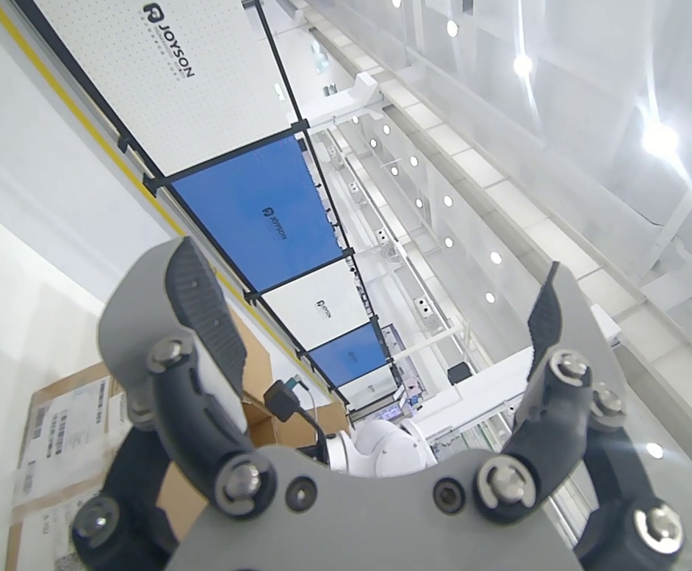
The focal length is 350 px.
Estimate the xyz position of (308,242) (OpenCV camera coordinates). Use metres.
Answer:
(-0.332, -0.401, 3.224)

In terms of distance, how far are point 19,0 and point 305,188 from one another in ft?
6.184

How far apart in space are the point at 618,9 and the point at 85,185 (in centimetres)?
526.8

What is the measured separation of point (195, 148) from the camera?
7.640 feet

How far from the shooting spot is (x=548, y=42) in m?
4.193

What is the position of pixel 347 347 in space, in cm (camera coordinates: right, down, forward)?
(2.7, 79.4, 468.5)

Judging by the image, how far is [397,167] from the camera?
298.07 inches

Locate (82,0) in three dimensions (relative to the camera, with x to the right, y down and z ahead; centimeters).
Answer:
(-132.8, -140.8, 159.9)

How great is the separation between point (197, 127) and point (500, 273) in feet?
18.598

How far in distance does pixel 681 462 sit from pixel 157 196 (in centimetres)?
698.5

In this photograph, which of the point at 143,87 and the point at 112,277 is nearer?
the point at 112,277

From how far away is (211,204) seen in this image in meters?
2.692

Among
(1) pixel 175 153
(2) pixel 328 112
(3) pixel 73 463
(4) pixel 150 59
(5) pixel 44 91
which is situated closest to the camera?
(3) pixel 73 463

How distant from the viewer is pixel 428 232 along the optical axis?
7206mm

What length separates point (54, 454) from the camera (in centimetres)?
35.6

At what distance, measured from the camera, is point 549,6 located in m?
3.894

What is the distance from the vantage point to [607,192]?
178.65 inches

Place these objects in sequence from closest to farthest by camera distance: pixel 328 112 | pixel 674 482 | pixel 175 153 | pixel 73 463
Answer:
pixel 73 463, pixel 175 153, pixel 674 482, pixel 328 112

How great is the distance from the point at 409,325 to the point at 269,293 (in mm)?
3307

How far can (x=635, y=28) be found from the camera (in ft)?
10.412

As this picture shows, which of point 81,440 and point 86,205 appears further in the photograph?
point 86,205

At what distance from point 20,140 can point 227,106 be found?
43.81 inches

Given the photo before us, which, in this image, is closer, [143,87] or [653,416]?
[143,87]
